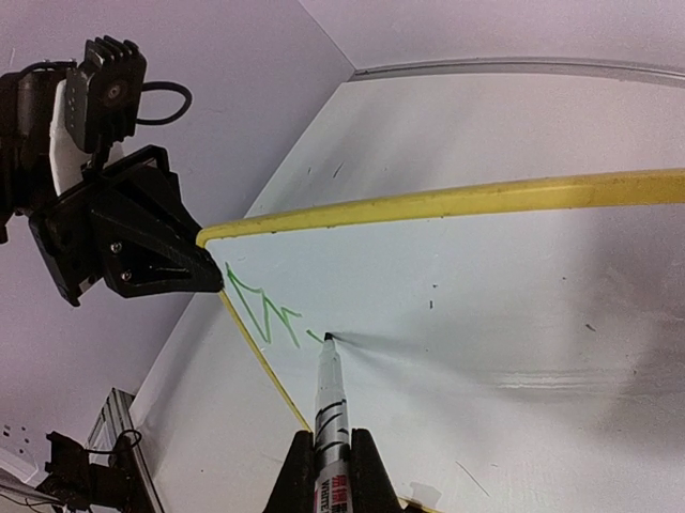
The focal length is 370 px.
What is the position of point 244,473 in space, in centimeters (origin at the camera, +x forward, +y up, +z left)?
(33.2, -22.6, 9.3)

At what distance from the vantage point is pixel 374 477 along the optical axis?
0.070 meters

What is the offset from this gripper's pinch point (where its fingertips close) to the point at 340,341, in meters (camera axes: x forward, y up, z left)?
(0.052, 0.017, -0.001)

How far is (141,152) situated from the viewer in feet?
0.676

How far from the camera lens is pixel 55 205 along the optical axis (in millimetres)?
157

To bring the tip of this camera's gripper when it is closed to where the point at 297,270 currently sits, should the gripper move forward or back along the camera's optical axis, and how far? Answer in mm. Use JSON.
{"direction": "forward", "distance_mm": 42}

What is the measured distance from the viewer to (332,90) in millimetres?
646

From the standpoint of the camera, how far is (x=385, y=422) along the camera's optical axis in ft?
0.552

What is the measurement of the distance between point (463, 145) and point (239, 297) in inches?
11.94

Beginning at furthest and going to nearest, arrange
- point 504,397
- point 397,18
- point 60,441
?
1. point 397,18
2. point 60,441
3. point 504,397

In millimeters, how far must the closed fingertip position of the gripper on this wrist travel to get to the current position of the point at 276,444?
275

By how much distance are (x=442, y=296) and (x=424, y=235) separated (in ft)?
0.065

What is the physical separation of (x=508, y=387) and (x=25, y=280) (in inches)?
23.80

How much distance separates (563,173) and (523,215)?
0.876ft

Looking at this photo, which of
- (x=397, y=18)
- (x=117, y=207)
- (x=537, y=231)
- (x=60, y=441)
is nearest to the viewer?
(x=537, y=231)

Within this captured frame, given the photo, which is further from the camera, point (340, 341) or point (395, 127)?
point (395, 127)

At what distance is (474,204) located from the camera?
0.265ft

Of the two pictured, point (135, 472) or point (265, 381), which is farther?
point (135, 472)

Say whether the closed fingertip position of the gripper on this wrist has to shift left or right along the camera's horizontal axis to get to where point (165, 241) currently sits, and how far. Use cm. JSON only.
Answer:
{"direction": "left", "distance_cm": 8.5}

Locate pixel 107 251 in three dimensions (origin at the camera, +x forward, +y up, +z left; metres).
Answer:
(0.177, 0.003, 0.124)

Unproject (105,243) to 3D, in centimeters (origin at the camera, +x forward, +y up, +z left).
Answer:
(17.3, 0.8, 12.4)

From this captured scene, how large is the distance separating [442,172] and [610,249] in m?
0.323

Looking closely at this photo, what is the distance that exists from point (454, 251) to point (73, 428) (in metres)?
0.732

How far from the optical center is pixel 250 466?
332mm

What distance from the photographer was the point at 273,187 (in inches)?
22.76

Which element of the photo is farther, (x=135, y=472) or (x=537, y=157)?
(x=135, y=472)

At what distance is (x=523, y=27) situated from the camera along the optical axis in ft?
1.158
